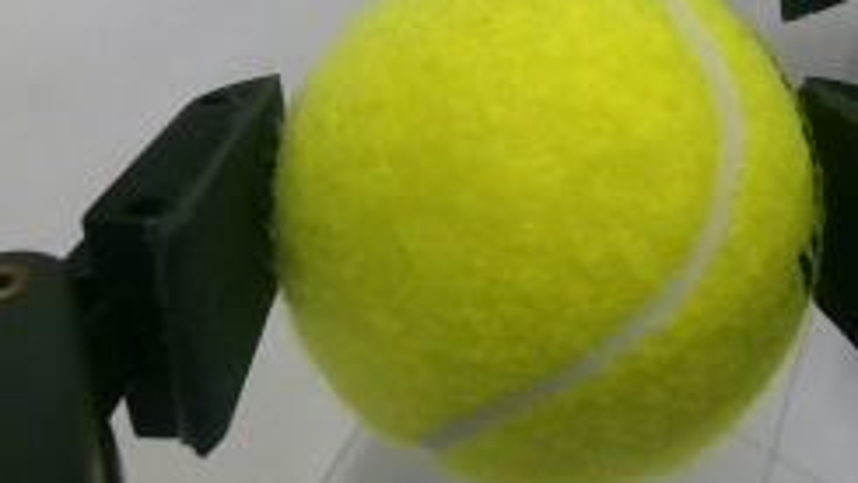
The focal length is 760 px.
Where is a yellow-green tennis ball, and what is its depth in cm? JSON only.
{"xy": [544, 215], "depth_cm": 7.9}
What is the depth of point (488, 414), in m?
0.083
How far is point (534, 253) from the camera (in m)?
0.079
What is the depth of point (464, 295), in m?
0.080
